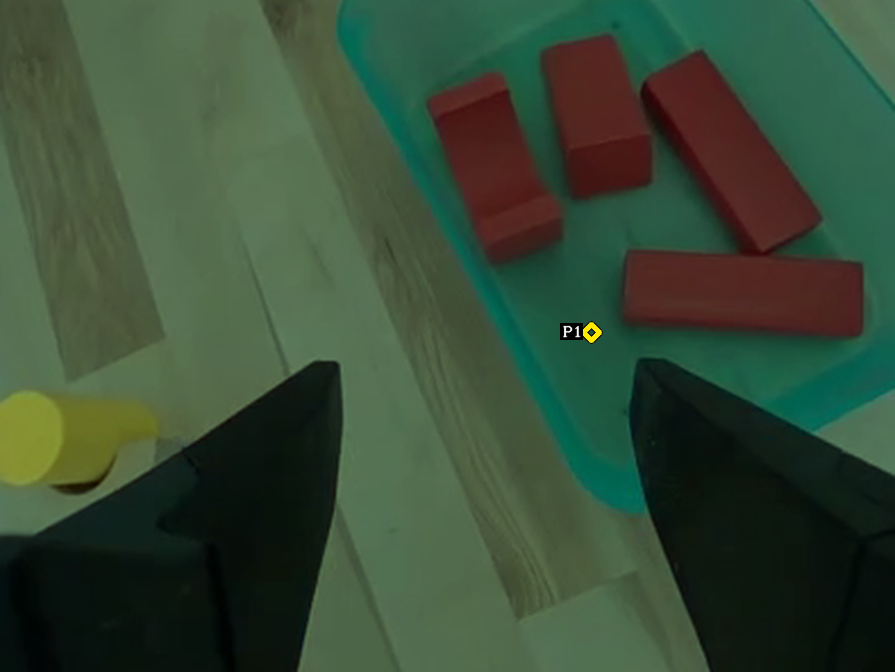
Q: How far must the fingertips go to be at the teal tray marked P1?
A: 16.3 cm
